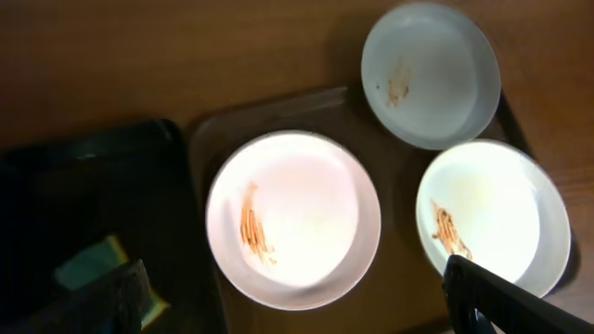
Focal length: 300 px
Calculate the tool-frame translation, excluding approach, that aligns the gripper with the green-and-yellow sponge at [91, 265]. Left by 8.2 inches, down by 5.9 inches
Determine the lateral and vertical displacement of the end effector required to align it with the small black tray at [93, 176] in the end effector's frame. Left by 9.0 inches, down by 3.3 inches
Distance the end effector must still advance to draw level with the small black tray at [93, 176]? About 8.8 inches
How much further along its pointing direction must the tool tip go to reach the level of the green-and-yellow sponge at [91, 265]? About 6.1 inches
